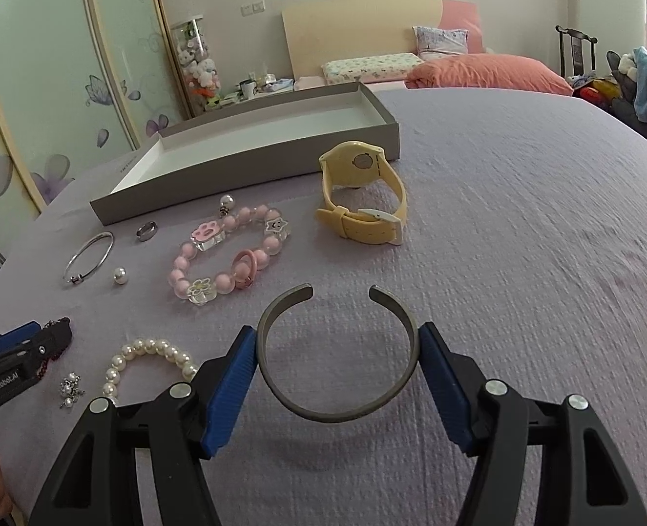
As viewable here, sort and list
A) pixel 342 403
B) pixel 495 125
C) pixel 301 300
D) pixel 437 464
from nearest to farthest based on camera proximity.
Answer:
pixel 437 464 → pixel 342 403 → pixel 301 300 → pixel 495 125

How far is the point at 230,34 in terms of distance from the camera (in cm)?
165.3

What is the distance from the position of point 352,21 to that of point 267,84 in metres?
0.770

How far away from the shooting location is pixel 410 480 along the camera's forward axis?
88 millimetres

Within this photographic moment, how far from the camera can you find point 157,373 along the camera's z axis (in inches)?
5.46

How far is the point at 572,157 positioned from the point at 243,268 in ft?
1.071

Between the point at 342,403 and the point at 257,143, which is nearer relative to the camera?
the point at 342,403

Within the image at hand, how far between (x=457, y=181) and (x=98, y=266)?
0.320m

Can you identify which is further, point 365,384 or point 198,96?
point 198,96

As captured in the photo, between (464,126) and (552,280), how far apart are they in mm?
229

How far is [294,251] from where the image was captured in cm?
18.7

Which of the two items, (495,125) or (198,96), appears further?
(198,96)

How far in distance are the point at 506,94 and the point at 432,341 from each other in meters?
0.505

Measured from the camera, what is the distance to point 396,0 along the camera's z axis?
147.5 cm

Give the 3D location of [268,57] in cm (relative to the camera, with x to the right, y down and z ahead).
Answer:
(-42.2, -149.4, 181.1)

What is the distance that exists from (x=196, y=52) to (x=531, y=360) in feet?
7.570

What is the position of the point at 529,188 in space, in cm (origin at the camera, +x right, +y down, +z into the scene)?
(16.2, -5.8, 19.3)

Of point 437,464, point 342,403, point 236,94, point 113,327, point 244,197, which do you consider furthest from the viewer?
point 236,94

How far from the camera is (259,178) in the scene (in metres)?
0.251

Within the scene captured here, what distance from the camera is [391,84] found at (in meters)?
1.503

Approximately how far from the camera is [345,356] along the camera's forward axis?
0.434ft

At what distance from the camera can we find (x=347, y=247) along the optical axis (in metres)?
0.181

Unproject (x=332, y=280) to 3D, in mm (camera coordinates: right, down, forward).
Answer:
(5, 9, 165)
